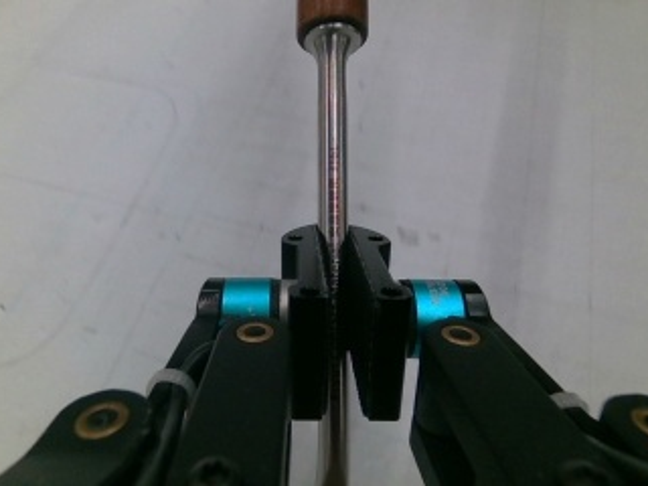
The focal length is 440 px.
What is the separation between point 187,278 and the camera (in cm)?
16.2

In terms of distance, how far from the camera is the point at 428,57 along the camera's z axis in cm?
21.7

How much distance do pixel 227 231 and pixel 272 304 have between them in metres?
0.10

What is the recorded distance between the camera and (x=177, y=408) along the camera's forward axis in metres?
0.06

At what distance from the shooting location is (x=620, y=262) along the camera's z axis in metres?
0.16

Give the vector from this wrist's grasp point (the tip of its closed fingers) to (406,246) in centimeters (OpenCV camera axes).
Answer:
(3.0, -0.6, 5.4)

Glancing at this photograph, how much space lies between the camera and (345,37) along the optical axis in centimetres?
12.2

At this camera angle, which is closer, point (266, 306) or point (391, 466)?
point (266, 306)

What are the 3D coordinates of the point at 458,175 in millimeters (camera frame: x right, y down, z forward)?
(54, -28, 183)

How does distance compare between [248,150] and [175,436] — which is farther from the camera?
[248,150]

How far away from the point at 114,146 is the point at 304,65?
99 millimetres

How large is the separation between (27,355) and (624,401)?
0.17 meters

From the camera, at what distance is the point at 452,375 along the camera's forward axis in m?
0.06

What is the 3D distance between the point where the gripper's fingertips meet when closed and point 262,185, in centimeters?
8.0

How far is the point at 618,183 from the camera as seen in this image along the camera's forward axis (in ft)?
0.59

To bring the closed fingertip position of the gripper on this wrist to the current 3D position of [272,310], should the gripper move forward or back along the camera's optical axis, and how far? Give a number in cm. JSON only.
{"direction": "back", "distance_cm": 3.2}

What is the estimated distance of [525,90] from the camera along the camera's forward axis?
0.20 m

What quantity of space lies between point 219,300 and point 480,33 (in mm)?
208

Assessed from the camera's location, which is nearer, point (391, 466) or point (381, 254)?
point (381, 254)

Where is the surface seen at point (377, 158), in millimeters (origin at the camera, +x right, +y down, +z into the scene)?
(22, -35, 188)

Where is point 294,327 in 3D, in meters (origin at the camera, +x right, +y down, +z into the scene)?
(-0.006, 0.015, 0.081)

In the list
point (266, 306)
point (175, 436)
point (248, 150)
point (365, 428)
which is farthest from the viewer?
point (248, 150)

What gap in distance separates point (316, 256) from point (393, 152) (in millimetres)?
107

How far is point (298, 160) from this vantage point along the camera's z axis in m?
0.19

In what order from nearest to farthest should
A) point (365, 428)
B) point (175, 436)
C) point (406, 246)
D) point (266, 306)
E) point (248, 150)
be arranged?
point (175, 436) → point (266, 306) → point (365, 428) → point (406, 246) → point (248, 150)

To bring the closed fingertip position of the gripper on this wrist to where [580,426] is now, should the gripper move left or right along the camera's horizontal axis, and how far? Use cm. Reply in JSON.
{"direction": "right", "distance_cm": 3.4}

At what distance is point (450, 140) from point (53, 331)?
174 mm
